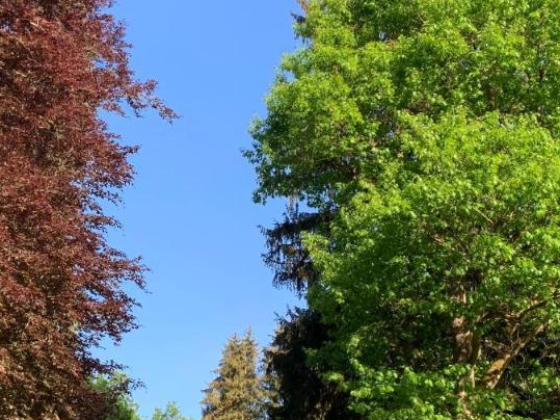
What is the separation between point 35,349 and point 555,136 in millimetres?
11130

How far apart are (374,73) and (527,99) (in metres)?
3.30

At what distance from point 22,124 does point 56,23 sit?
1720mm

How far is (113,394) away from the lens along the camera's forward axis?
46.6 feet

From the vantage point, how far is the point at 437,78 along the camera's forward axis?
18217 millimetres

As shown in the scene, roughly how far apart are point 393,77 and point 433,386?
7.35 metres

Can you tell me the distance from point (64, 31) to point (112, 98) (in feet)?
7.10

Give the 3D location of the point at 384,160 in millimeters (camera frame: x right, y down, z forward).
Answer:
(2235, -1067, 17635)

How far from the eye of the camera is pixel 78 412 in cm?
1207

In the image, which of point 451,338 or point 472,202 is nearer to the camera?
point 472,202

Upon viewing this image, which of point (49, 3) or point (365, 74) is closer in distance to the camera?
point (49, 3)

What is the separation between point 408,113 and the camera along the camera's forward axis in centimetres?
1751

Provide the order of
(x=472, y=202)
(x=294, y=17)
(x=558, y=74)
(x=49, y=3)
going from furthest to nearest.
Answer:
(x=294, y=17), (x=558, y=74), (x=472, y=202), (x=49, y=3)

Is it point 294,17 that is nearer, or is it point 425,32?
point 425,32

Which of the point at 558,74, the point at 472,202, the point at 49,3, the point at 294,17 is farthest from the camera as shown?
the point at 294,17

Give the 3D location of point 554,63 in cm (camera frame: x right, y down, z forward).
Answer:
(570, -306, 1754)

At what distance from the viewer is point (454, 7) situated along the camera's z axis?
18017 mm

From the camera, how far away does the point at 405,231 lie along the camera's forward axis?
593 inches

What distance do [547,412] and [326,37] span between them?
10199 millimetres

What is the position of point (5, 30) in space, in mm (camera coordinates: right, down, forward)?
(-4068, -2663, 11369)

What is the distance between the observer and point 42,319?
10.1 m

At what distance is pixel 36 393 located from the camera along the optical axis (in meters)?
10.8

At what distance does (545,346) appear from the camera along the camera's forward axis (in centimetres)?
1942
